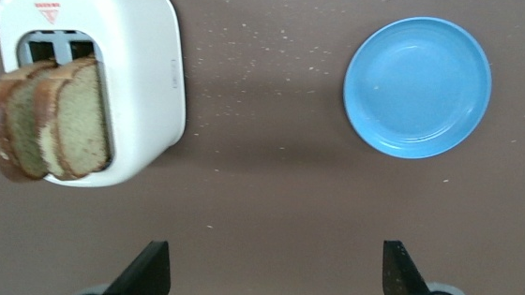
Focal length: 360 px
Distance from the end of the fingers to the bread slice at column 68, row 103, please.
25.9cm
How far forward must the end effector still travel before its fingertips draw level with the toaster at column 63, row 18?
19.5cm
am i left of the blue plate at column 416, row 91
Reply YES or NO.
YES
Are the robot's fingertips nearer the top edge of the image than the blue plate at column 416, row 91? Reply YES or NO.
NO
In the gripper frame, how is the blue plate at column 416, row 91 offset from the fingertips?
right: 17.4cm, up: 6.0cm, forward: 35.6cm
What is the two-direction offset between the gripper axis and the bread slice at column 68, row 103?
left: 19.6cm, up: 5.6cm
